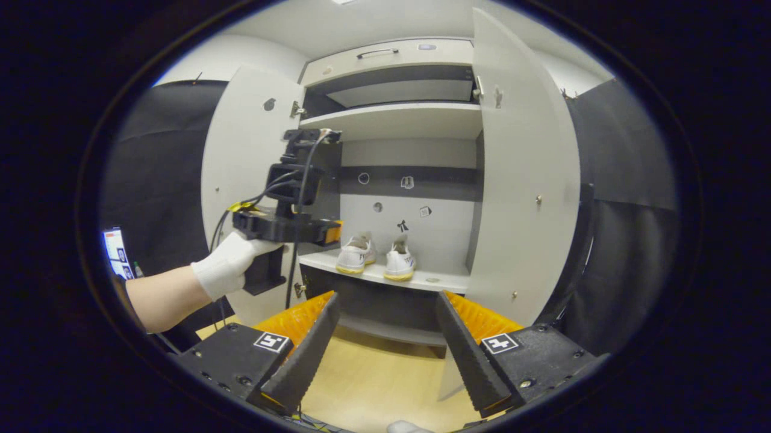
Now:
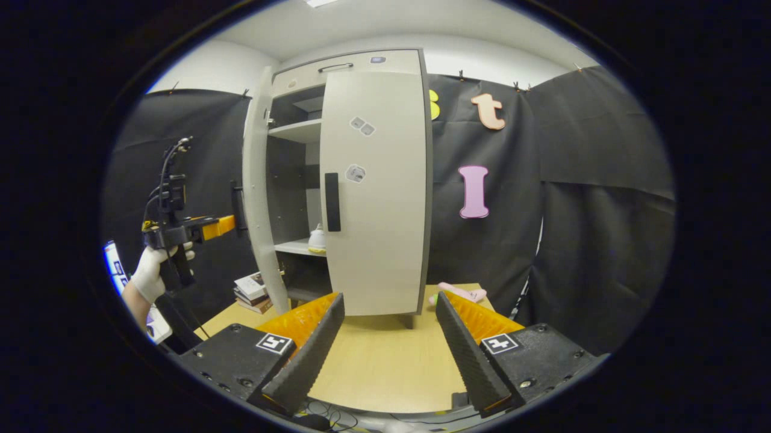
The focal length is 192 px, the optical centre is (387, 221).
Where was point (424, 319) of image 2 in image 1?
hidden
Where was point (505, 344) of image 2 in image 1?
on the gripper
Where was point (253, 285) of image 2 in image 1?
hidden
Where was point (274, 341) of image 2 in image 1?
on the gripper
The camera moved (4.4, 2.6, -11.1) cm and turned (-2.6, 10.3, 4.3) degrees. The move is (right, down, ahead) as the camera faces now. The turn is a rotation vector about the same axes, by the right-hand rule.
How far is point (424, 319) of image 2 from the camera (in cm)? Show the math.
In image 1: hidden, so can't triangulate
Depth by eye ≈ 65.1 cm
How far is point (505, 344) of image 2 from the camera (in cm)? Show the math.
In image 1: it moves with the camera, so can't triangulate
Depth by eye ≈ 5.9 cm
